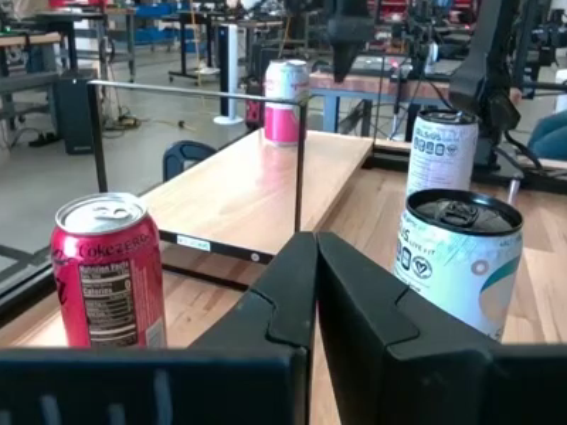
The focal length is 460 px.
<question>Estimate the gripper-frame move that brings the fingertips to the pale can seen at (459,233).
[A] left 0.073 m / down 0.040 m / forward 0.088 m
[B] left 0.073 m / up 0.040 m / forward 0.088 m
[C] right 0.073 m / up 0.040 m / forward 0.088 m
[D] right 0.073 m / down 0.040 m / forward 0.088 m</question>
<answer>[D]</answer>
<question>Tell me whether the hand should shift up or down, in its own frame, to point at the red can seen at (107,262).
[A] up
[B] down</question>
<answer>[B]</answer>
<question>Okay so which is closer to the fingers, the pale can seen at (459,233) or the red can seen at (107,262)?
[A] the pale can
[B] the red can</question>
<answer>[A]</answer>
